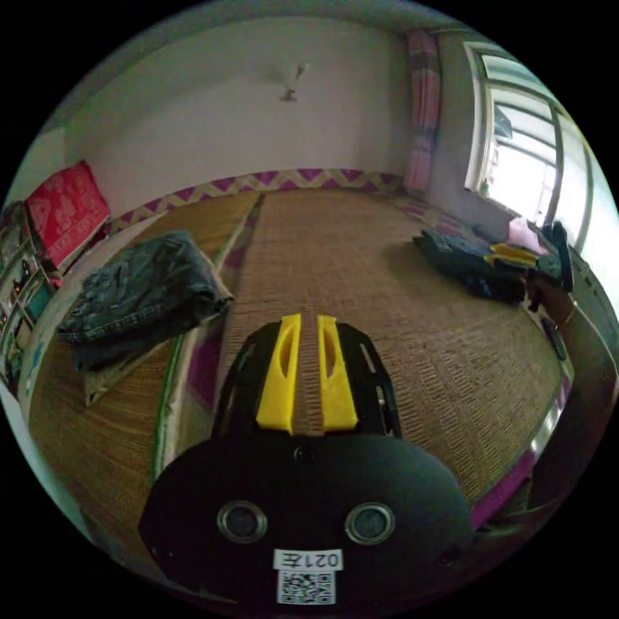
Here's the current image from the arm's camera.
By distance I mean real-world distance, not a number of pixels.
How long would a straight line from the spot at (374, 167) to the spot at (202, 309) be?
236.4 centimeters

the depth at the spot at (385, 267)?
62.8 centimeters

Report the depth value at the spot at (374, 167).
164.6 centimeters

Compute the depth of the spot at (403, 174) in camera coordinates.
169.6 centimeters

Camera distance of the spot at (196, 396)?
31.2 centimeters

